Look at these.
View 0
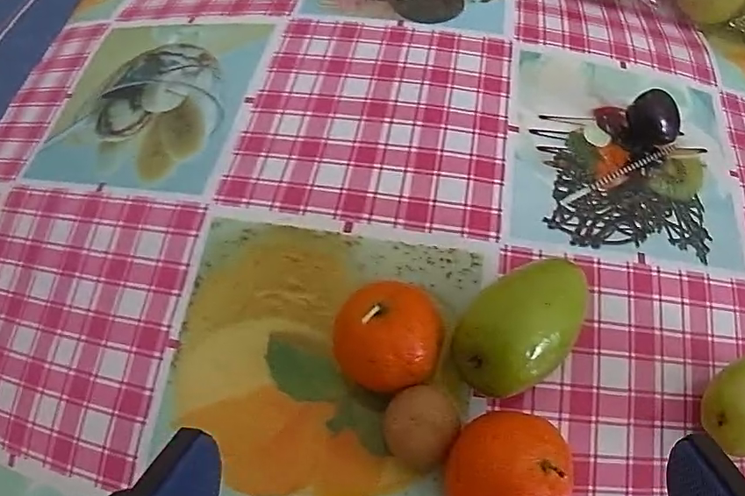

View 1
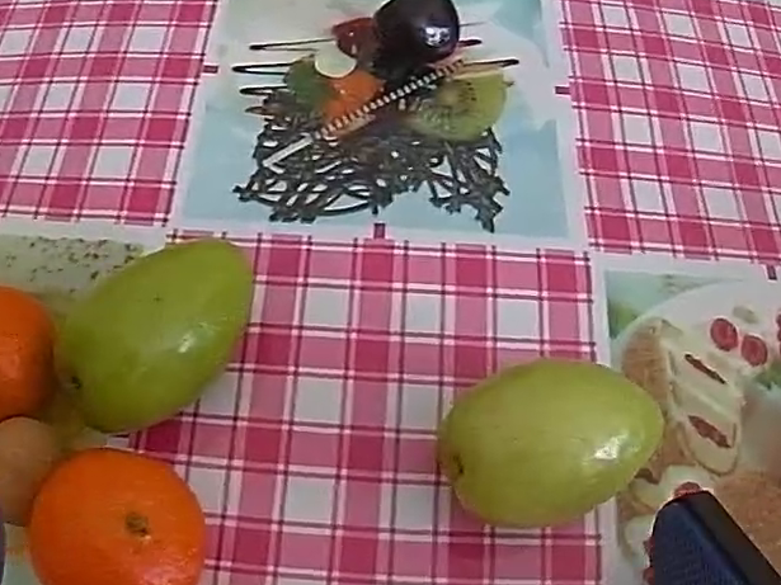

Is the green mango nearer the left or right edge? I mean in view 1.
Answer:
Left
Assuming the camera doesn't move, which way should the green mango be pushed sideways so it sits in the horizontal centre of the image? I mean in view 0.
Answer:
Left
